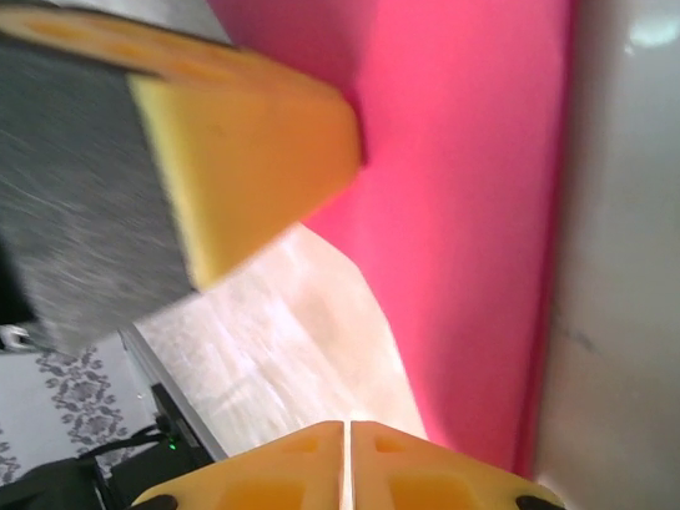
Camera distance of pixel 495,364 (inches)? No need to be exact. 3 inches
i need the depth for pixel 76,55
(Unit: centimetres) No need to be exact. 7 centimetres
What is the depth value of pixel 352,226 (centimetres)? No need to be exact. 11 centimetres
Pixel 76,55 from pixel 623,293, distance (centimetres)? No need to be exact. 8 centimetres
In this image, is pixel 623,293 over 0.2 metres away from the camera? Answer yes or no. no
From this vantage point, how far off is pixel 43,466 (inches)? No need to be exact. 14 inches
